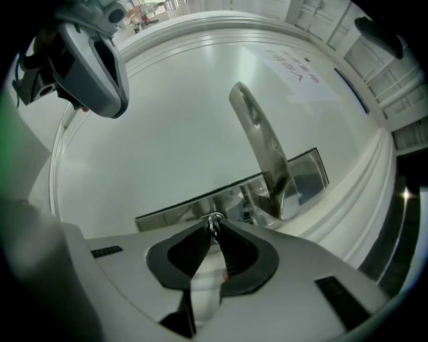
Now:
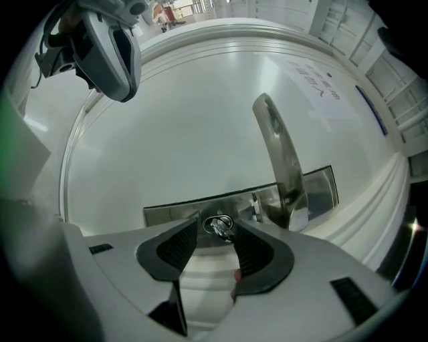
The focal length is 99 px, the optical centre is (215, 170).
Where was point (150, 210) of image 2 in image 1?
[143, 219]
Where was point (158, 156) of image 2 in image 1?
[142, 162]
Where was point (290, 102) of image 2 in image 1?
[269, 90]
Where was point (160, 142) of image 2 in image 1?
[142, 148]
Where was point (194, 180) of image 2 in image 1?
[181, 181]
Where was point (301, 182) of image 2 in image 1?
[286, 169]
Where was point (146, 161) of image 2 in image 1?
[131, 170]
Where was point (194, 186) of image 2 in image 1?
[182, 187]
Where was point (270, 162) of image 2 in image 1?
[255, 152]
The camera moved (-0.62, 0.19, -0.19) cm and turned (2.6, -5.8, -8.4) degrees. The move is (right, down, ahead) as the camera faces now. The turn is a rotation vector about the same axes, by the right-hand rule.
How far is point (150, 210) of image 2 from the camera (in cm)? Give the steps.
In image 1: (143, 219)
Lens distortion: too large to triangulate
Depth by eye ≈ 15.2 cm
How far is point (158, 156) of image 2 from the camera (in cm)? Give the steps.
In image 1: (142, 162)
Lens distortion: too large to triangulate
Depth by eye ≈ 17.1 cm
